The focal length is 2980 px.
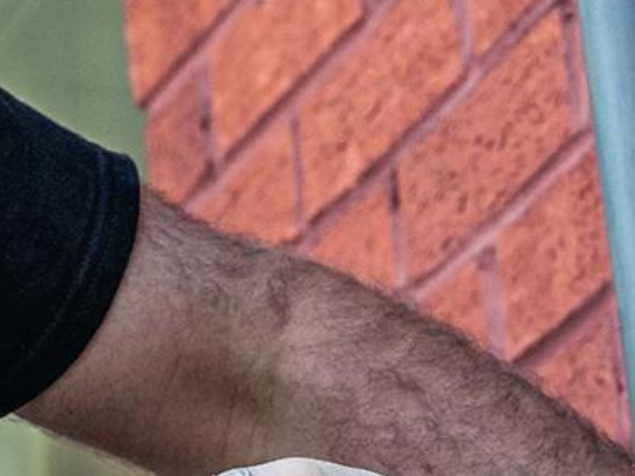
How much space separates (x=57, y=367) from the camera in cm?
193

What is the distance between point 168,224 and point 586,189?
295mm

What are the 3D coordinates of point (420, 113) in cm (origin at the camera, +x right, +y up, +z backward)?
(8, 10, -230)

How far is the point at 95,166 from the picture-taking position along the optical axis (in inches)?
77.5

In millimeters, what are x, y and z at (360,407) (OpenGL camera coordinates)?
(27, -106, -1863)

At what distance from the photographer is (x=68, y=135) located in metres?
2.01

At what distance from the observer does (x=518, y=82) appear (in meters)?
2.17

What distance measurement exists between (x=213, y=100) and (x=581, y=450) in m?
0.95

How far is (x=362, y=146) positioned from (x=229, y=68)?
0.26m

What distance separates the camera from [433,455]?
1.82 meters

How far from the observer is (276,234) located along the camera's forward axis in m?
2.51

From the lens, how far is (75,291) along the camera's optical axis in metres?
1.92

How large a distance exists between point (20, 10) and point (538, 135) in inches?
77.9

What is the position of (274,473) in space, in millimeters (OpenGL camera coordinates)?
(-21, -116, -1468)

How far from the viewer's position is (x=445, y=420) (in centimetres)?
182

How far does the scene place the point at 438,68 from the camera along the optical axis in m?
2.28

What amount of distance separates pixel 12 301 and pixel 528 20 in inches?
18.2
